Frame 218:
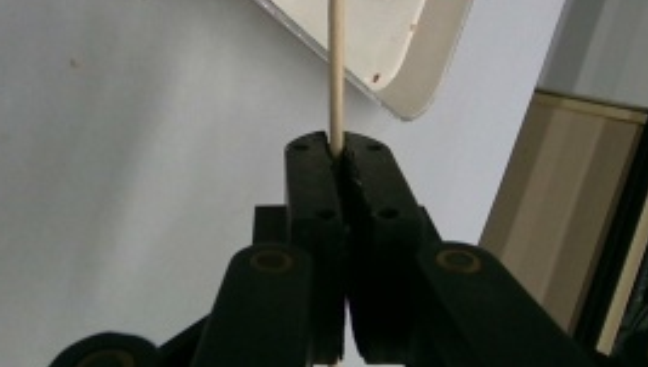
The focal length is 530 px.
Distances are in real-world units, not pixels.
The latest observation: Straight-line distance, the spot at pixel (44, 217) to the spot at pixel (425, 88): 15.4 centimetres.
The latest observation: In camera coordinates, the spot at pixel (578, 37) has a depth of 143.6 centimetres.
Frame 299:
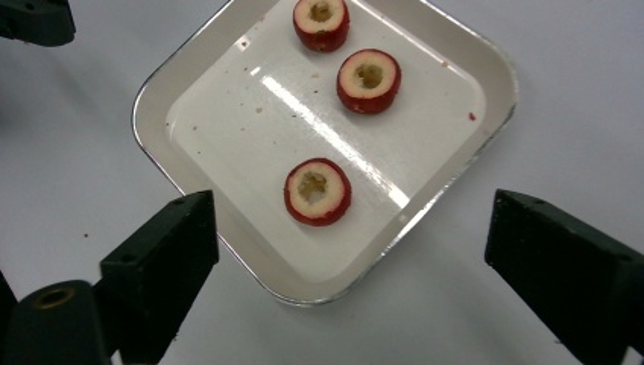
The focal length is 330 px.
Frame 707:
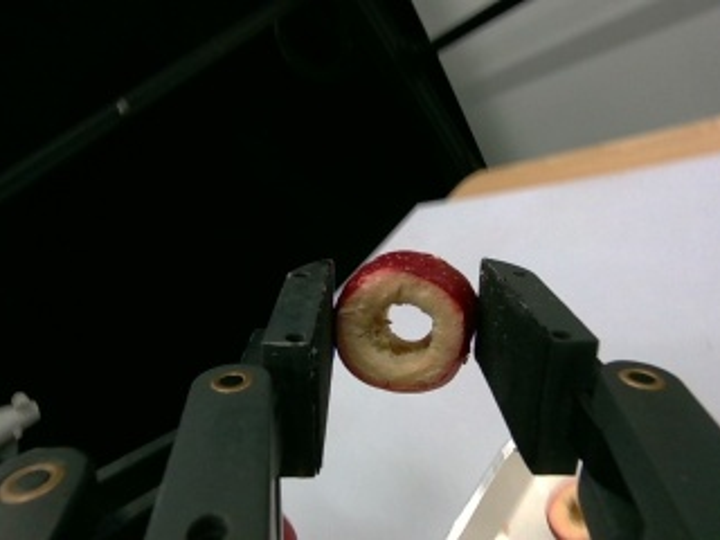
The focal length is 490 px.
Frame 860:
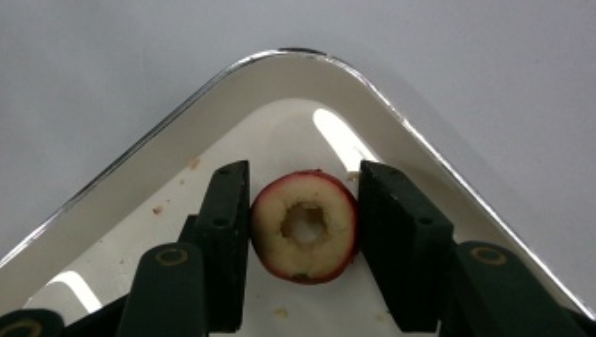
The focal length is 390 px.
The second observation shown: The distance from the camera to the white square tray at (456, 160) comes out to 15.0 centimetres.
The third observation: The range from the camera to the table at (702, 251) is 27.4 centimetres.
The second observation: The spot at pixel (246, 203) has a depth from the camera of 16.8 centimetres.
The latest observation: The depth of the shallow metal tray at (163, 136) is 10.9 centimetres.
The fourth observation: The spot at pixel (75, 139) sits 13.0 centimetres from the camera.
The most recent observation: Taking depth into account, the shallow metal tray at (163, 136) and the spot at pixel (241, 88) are 2.7 centimetres apart.
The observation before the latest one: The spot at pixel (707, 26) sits 114.5 centimetres from the camera.
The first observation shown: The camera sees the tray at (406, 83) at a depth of 21.6 centimetres.
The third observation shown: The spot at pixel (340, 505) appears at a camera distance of 29.0 centimetres.
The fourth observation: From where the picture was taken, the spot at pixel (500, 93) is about 11.8 centimetres away.
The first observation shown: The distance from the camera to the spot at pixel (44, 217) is 10.8 centimetres.
